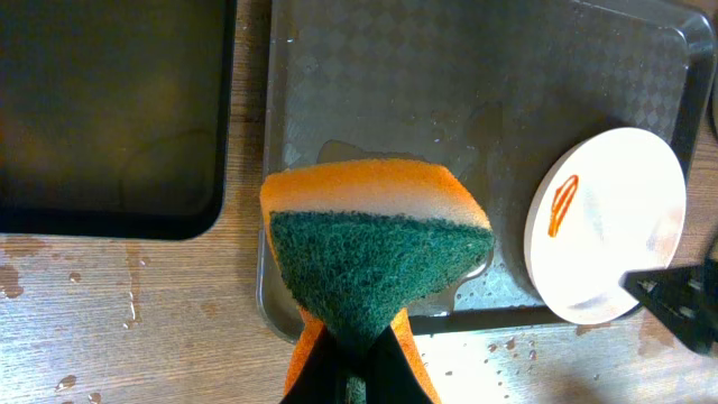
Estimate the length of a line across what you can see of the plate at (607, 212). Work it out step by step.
Physical size ≈ 18.9 cm
Edge pixels: (543, 299), (667, 145)
Size in pixels = √((667 − 543)² + (299 − 145)²) = 198 px
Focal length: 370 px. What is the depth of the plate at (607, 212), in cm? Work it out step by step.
Depth = focal length × physical size / size in pixels = 370 × 18.9 / 198 = 35.3 cm
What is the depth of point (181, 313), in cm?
25.5
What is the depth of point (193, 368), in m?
0.265
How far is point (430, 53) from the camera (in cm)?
27.5
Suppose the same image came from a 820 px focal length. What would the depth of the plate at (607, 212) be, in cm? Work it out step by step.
Depth = focal length × physical size / size in pixels = 820 × 18.9 / 198 = 78.3 cm
